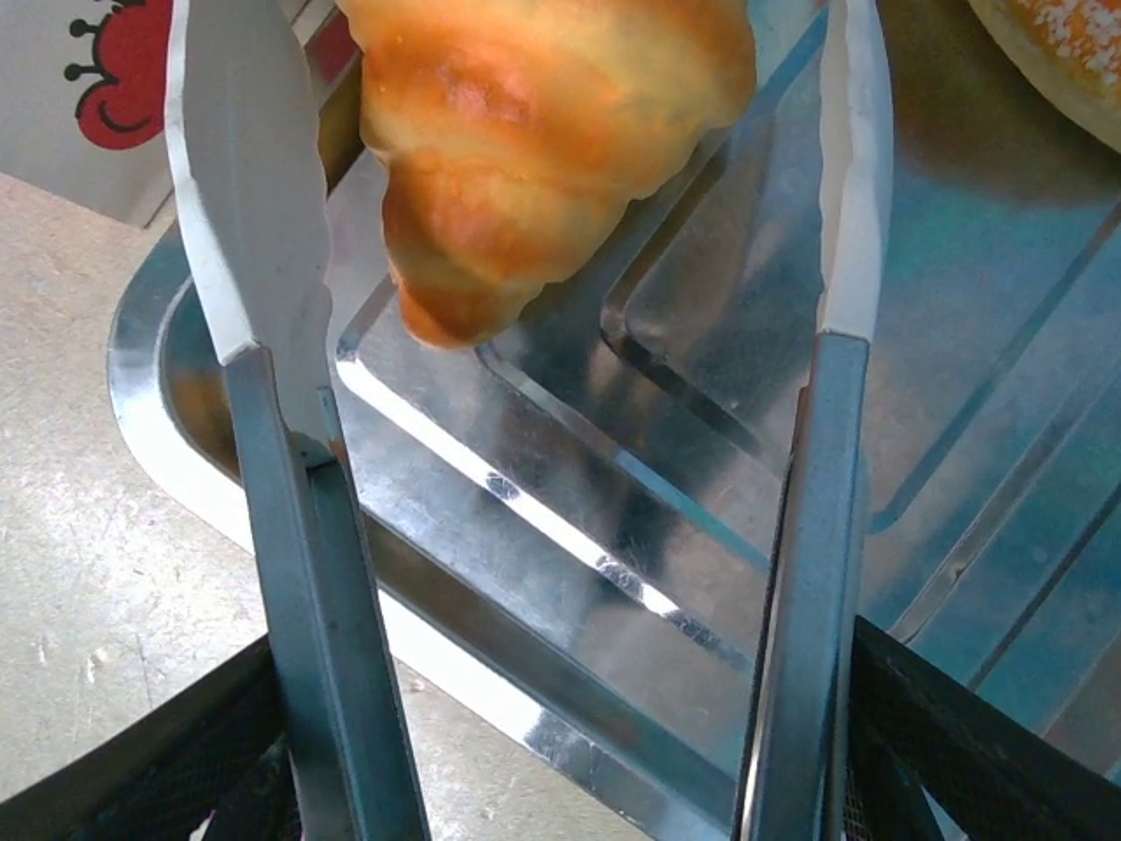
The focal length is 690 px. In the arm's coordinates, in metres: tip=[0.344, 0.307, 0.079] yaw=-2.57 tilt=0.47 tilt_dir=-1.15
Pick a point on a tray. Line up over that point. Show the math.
Tray: at (570, 480)
Where the gripper would land: (550, 548)
Error right in the picture ≈ 0.004 m
Error up in the picture ≈ 0.016 m
Picture right, in the arm's axes = (cos(yaw), sin(yaw)) = (cos(-2.57), sin(-2.57)) = (-0.841, -0.541)
Picture up, in the arm's axes = (-sin(yaw), cos(yaw)) = (0.541, -0.841)
Move = error right * picture right + error up * picture up = 0.004 * (-0.841, -0.541) + 0.016 * (0.541, -0.841) = (0.005, -0.016) m
Goal = tip + move = (0.344, 0.307) + (0.005, -0.016) = (0.349, 0.291) m
Length of the move = sqrt(0.005^2 + (-0.016)^2) = 0.017 m
Lined up already (within 0.02 m)? 0.017 < 0.02, so yes
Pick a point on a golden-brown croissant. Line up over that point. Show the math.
Golden-brown croissant: at (519, 118)
Where the gripper would land: (550, 548)
Error right in the picture ≈ -0.007 m
Error up in the picture ≈ 0.084 m
Picture right, in the arm's axes = (cos(yaw), sin(yaw)) = (cos(-2.57), sin(-2.57)) = (-0.841, -0.541)
Picture up, in the arm's axes = (-sin(yaw), cos(yaw)) = (0.541, -0.841)
Move = error right * picture right + error up * picture up = -0.007 * (-0.841, -0.541) + 0.084 * (0.541, -0.841) = (0.051, -0.067) m
Goal = tip + move = (0.344, 0.307) + (0.051, -0.067) = (0.395, 0.240) m
Length of the move = sqrt(0.051^2 + (-0.067)^2) = 0.084 m
Lined up already (within 0.02 m)? 0.084 >= 0.02, so no
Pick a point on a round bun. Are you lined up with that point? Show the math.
Round bun: at (1064, 42)
Where the gripper would land: (550, 548)
Error right in the picture ≈ 0.102 m
Error up in the picture ≈ 0.105 m
Picture right, in the arm's axes = (cos(yaw), sin(yaw)) = (cos(-2.57), sin(-2.57)) = (-0.841, -0.541)
Picture up, in the arm's axes = (-sin(yaw), cos(yaw)) = (0.541, -0.841)
Move = error right * picture right + error up * picture up = 0.102 * (-0.841, -0.541) + 0.105 * (0.541, -0.841) = (-0.029, -0.143) m
Goal = tip + move = (0.344, 0.307) + (-0.029, -0.143) = (0.315, 0.164) m
Length of the move = sqrt((-0.029)^2 + (-0.143)^2) = 0.146 m
Lined up (within 0.02 m)? 0.146 >= 0.02, so no
